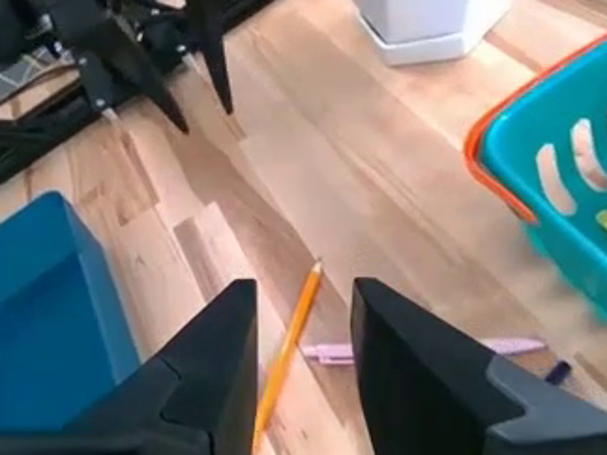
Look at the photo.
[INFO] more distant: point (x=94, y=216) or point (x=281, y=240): Point (x=94, y=216).
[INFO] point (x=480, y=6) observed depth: 499 millimetres.
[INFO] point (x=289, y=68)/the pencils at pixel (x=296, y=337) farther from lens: Point (x=289, y=68).
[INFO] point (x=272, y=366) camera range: 419 millimetres.
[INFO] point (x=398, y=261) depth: 434 millimetres.
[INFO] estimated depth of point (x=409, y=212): 454 millimetres.
